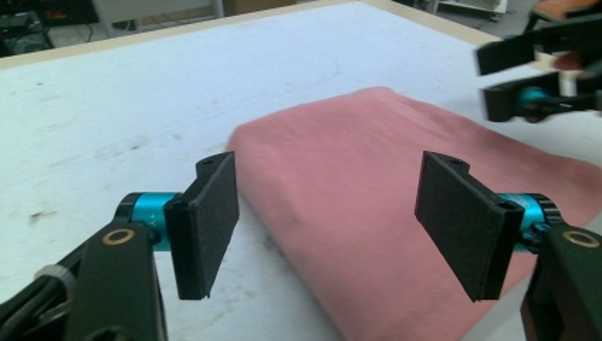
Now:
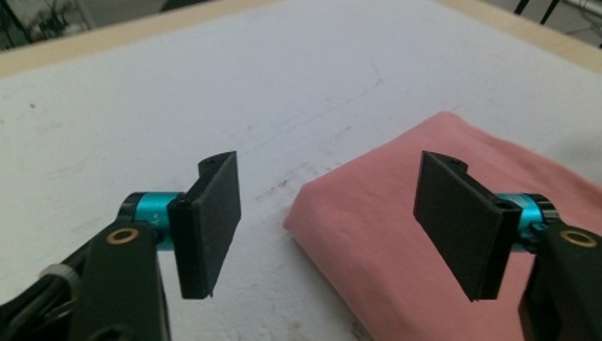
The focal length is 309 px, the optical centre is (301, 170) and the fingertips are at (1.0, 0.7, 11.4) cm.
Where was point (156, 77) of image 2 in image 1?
[146, 67]
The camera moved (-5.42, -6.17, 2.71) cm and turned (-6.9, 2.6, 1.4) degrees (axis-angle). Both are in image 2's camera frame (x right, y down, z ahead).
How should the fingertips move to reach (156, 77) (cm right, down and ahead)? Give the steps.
Match in image 1: (146, 67)
Lens distortion: small
With the camera's turn undone = (146, 67) rotated by (6.9, -2.6, -1.4) degrees = (117, 25)
Shift in y = 25 − 77 = -52 px
Pixels from centre = 25 − 170 = -145 px
Depth = (focal length × move down − pixels from centre × move ahead) / shift = (309 × (-6.17) − (-145) × 2.71) / (-52) = (-1906.53 − (-392.95)) / (-52) = -1513.58 / (-52) = 29.1 cm
Right of the camera = (x − centre x) × depth / focal length = (156 − 301) × 29.1 / 309 = -13.7 cm
Down from the camera = (y − centre y) × depth / focal length = (77 − 170) × 29.1 / 309 = -8.8 cm
Offset = (right, down, depth) − fingertips = (-13.7, -8.8, 29.1) − (1.0, 0.7, 11.4) = (-14.7, -9.5, 17.7) cm
Between the fingers? no
